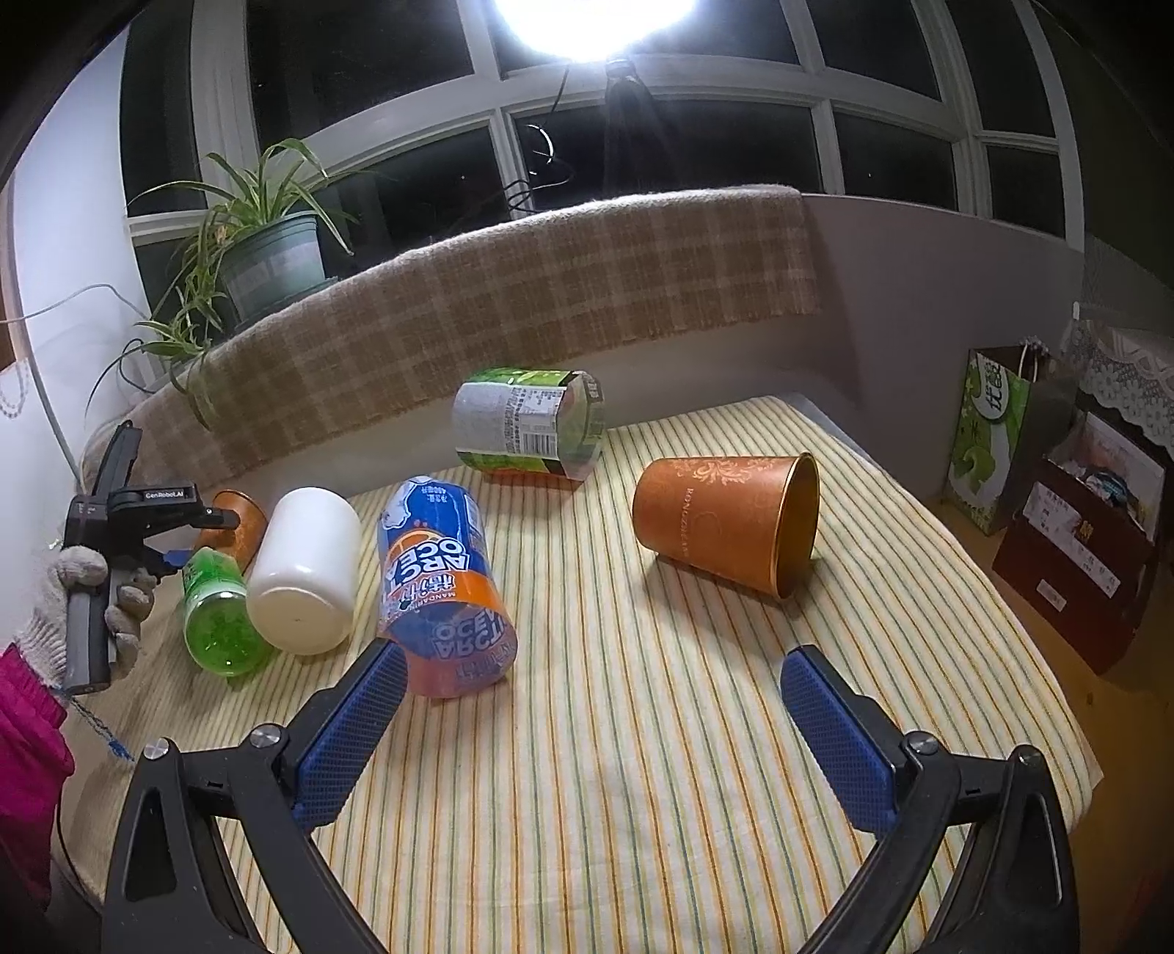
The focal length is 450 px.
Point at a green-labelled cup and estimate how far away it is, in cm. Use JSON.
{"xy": [525, 426], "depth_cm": 30.5}
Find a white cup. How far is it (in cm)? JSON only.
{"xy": [305, 569], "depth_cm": 21.9}
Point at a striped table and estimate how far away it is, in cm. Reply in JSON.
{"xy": [661, 734], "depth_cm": 17.5}
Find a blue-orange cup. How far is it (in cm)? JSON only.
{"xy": [441, 580], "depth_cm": 18.8}
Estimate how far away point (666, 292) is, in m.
0.362
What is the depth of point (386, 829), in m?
0.151
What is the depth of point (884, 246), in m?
0.352
